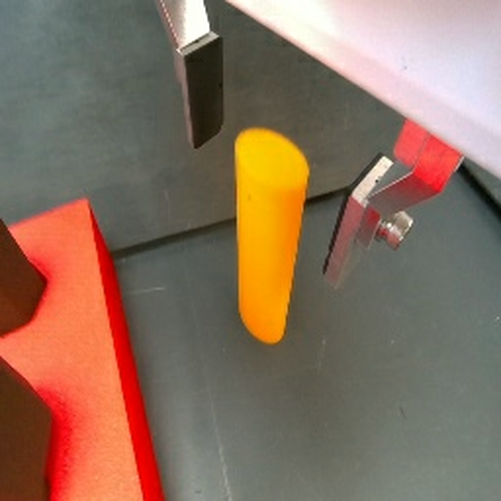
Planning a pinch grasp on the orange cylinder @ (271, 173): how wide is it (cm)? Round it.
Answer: Approximately 3 centimeters
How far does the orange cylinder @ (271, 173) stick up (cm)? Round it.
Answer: Approximately 10 centimeters
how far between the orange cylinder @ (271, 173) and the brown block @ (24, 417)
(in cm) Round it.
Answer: Approximately 11 centimeters
